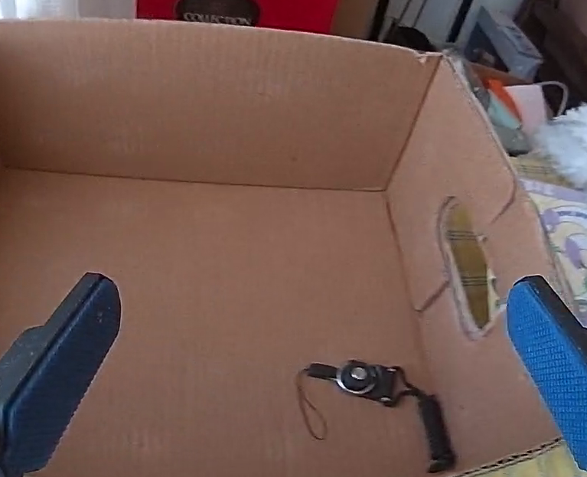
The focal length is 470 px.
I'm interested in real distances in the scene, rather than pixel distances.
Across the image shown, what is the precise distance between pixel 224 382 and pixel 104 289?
0.201m

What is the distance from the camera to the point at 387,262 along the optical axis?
0.359 m

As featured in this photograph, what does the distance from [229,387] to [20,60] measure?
0.254 m

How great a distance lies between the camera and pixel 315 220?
37.2cm

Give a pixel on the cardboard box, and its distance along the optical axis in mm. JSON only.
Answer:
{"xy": [194, 142], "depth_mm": 339}

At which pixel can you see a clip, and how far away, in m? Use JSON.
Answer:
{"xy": [378, 398], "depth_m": 0.292}

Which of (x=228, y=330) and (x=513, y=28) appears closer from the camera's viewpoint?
(x=228, y=330)

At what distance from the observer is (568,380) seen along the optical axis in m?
0.079

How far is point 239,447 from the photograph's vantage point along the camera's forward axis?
26.5cm

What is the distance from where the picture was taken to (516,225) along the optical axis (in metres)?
0.222

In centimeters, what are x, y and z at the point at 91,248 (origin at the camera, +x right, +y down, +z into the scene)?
(-14.6, 1.2, 32.2)

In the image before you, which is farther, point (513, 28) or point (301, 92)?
point (513, 28)

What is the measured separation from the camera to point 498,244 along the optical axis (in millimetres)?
238

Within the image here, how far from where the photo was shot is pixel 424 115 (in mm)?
320

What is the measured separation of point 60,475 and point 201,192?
23.8 cm

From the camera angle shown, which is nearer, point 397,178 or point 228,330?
point 228,330

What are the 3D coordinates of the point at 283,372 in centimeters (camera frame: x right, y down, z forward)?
(-0.7, 8.7, 29.7)

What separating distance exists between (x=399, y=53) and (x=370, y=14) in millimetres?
499

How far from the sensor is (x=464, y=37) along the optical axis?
113.7 cm
